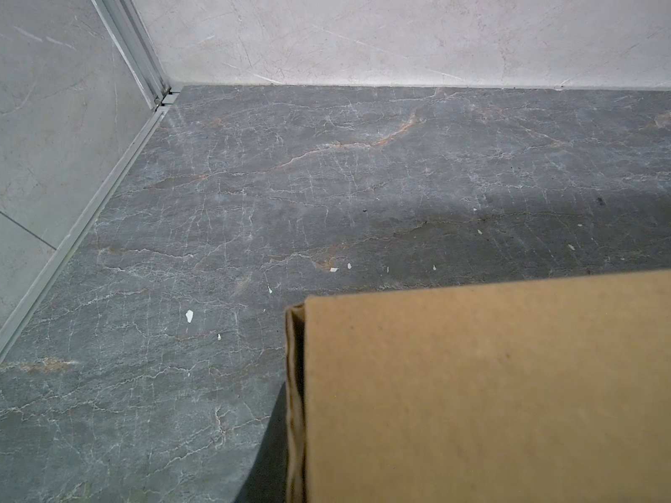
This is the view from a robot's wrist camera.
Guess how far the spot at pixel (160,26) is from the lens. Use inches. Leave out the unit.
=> 14.8
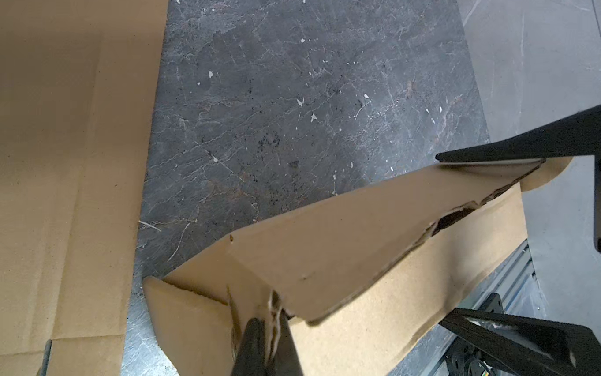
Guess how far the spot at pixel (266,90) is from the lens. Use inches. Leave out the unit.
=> 12.4
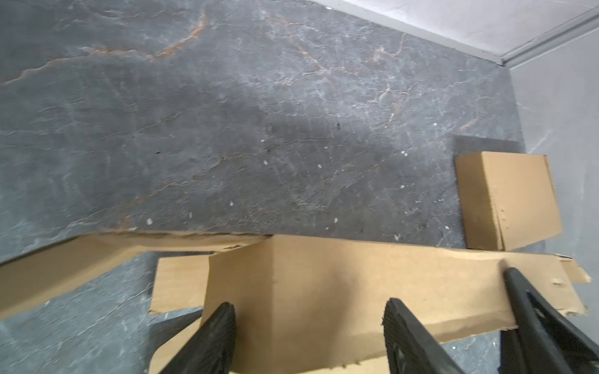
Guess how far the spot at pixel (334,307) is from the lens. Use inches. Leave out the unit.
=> 3.8
